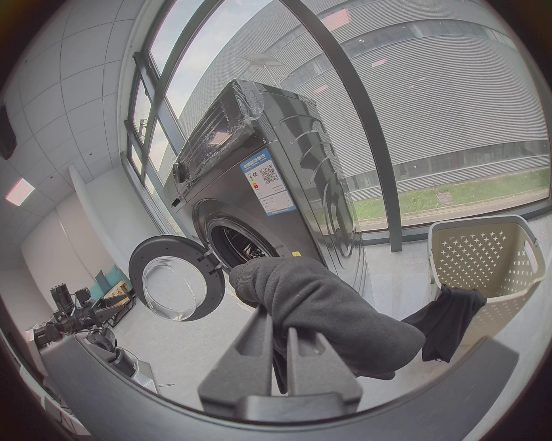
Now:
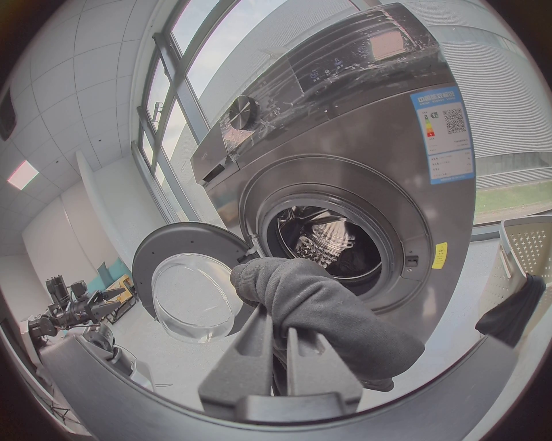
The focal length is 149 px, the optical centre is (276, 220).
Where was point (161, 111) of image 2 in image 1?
[146, 126]
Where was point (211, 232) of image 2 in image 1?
[178, 241]
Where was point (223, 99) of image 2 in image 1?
[197, 119]
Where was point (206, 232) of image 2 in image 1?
[175, 241]
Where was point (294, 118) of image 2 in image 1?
[199, 179]
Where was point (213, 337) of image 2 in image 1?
[182, 318]
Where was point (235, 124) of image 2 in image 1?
[176, 179]
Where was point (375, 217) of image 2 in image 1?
[255, 234]
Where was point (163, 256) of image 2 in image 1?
[148, 260]
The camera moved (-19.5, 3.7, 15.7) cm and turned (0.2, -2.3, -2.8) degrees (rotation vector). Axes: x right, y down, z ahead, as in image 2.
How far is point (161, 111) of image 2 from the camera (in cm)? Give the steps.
Match in image 1: (146, 126)
Lens distortion: too large to triangulate
Estimated depth ≈ 142.5 cm
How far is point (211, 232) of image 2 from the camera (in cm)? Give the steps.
Match in image 1: (178, 241)
Lens distortion: too large to triangulate
Estimated depth ≈ 38.9 cm
